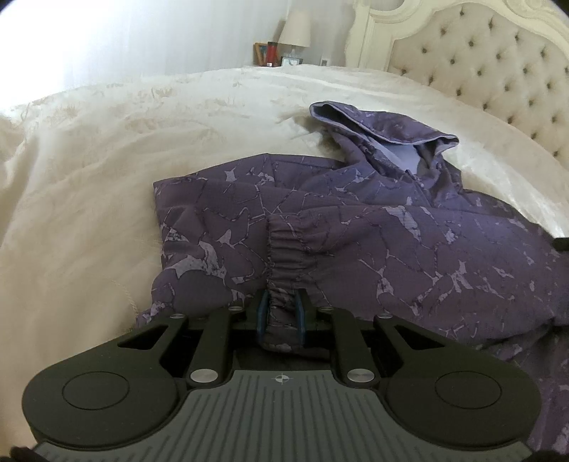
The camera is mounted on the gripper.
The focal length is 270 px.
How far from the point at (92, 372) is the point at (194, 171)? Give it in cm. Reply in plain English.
A string stretched from the point at (194, 171) to the point at (92, 372) would measure 20 cm.
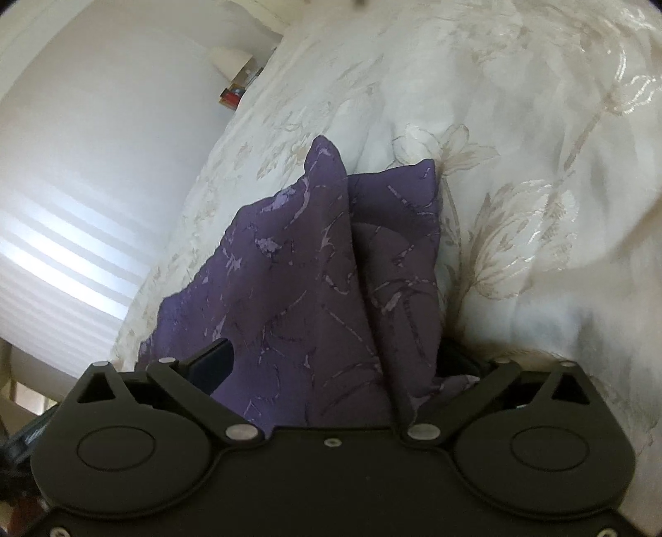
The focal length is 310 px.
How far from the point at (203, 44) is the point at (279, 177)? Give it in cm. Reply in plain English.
A string stretched from the point at (279, 177) to the point at (203, 44) would measure 171 cm.
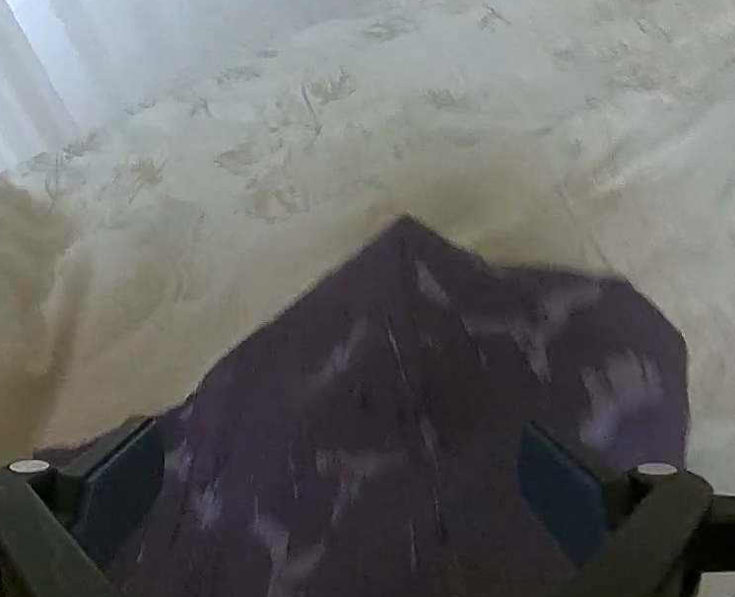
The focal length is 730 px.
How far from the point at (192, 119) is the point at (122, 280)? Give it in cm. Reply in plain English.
A string stretched from the point at (122, 280) to the point at (192, 119) would measure 24 cm.
